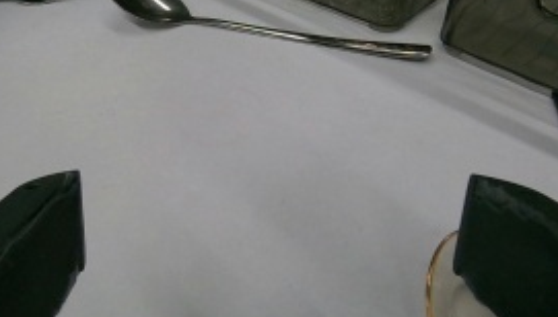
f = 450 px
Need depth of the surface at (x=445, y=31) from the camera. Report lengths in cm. Approximately 21.9cm.
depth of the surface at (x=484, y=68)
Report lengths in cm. Approximately 21.3cm.
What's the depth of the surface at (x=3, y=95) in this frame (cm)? Approximately 22.6cm.
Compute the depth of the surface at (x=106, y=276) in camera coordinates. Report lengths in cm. Approximately 15.2cm.
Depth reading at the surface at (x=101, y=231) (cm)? Approximately 16.5cm.
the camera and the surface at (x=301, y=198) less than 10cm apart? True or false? False.
